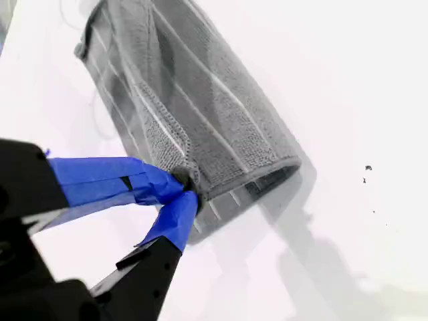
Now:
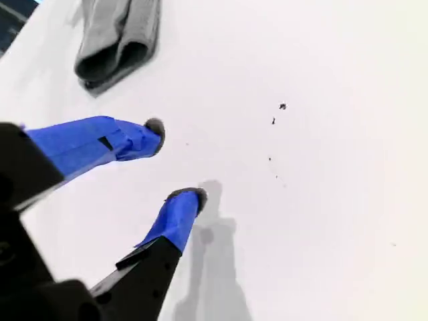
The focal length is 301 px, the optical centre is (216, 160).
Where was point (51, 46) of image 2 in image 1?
[83, 134]
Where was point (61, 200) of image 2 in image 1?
[180, 281]
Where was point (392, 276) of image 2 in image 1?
out of view
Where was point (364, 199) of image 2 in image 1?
out of view
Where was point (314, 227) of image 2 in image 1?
out of view
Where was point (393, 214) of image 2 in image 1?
out of view
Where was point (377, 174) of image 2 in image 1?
out of view
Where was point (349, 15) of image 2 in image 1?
[413, 115]
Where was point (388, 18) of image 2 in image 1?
out of view
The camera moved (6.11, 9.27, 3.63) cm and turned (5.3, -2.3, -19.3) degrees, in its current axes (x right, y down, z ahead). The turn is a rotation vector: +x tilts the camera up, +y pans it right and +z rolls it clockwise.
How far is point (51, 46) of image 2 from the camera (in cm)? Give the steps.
Match in image 1: (83, 134)
Lens distortion: small
Without the rotation = (83, 134) rotated by (-5.3, 2.3, 19.3) degrees = (109, 122)
Disparity in y = 122 - 46 = 76 px
Pixels from centre = 122 - 160 = -38 px
Depth = (focal length * move down - pixels from centre * move ahead) / disparity = (301 * 9.27 - (-38) * 3.63) / 76 = (2790.27 - (-137.94)) / 76 = 2928.21 / 76 = 38.5 cm
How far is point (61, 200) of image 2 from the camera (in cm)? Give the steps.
Match in image 1: (180, 281)
Lens distortion: small
Without the rotation = (180, 281) rotated by (-5.3, 2.3, 19.3) degrees = (147, 296)
Disparity in y = 296 - 200 = 96 px
Pixels from centre = 296 - 160 = 136 px
Depth = (focal length * move down - pixels from centre * move ahead) / disparity = (301 * 9.27 - 136 * 3.63) / 96 = (2790.27 - 493.68) / 96 = 2296.59 / 96 = 23.9 cm
